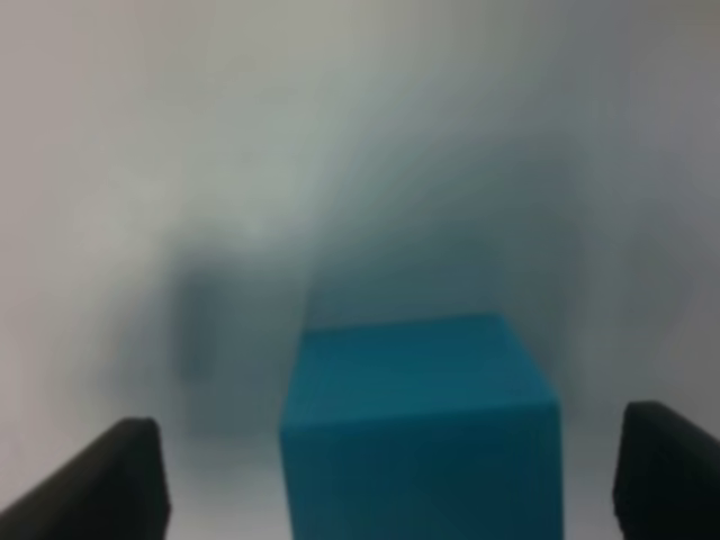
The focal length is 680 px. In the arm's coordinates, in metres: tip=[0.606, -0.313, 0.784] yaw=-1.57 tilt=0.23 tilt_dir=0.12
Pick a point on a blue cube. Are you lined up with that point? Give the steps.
Blue cube: pixel (419, 428)
Spot straight below the gripper: (376, 441)
Offset right in the picture ≈ 0.005 m
Offset up in the picture ≈ 0.011 m
Picture right, in the arm's axes = (cos(yaw), sin(yaw)) = (cos(-1.57), sin(-1.57)) = (0.001, -1.000)
Picture up, in the arm's axes = (-sin(yaw), cos(yaw)) = (1.000, 0.001)
Move = offset right · picture right + offset up · picture up = 0.005 · (0.001, -1.000) + 0.011 · (1.000, 0.001) = (0.011, -0.005) m
Target = tip + move = (0.606, -0.313) + (0.011, -0.005) = (0.617, -0.318) m
Distance to move = √(0.011² + (-0.005)²) = 0.012 m
Lined up (within 0.02 m)? 0.012 < 0.02, so yes
